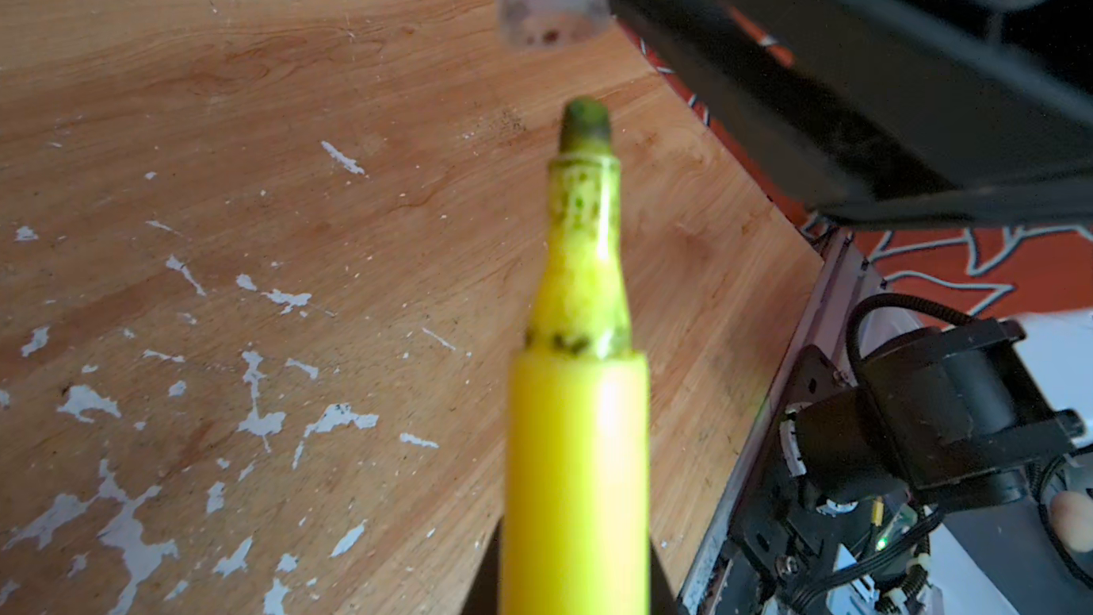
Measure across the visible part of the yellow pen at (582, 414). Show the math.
True size ≈ 1.4 cm
Edges: (508, 413), (647, 415)
Size in pixels = √((647 − 508)² + (415 − 413)²) = 139 px
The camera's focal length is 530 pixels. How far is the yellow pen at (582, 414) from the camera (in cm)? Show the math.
Depth = focal length × true size ÷ size in pixels = 530 × 1.4 ÷ 139 = 5.3 cm
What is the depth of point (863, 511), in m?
0.383
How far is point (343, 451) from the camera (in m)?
0.235
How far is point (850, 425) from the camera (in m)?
0.340
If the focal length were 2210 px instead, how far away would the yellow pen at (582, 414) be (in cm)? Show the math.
Depth = focal length × true size ÷ size in pixels = 2210 × 1.4 ÷ 139 = 22.3 cm
